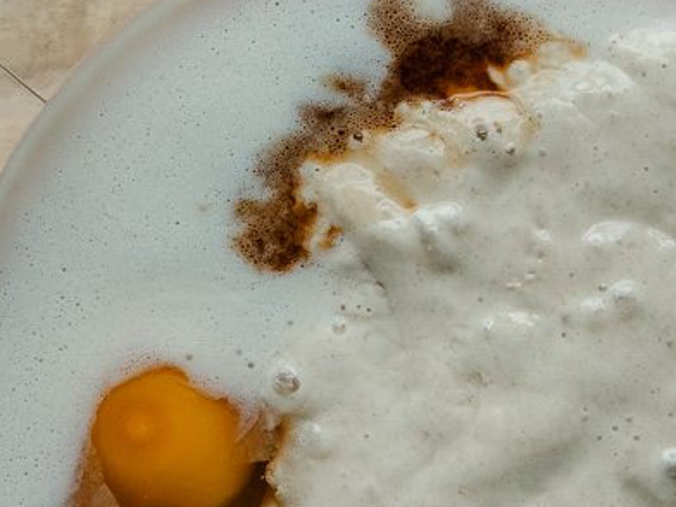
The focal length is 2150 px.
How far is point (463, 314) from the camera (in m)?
0.333
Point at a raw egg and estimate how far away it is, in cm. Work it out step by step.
Position in the image: (171, 447)
Endpoints: (100, 402), (240, 492)
Size in the image = √((240 − 100)² + (492 − 402)²) = 166 px
Physical size ≈ 2.6 cm
Distance = focal length × physical size / size in the image = 2150 × 2.6 / 166 = 33.7 cm
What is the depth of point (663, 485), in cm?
33.3
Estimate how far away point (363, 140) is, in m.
0.339
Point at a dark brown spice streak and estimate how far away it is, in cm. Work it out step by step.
Position in the image: (376, 106)
Endpoints: (235, 240), (490, 2)
Size in the image = √((490 − 235)² + (240 − 2)²) = 349 px
Physical size ≈ 5.6 cm
Distance = focal length × physical size / size in the image = 2150 × 5.6 / 349 = 34.5 cm
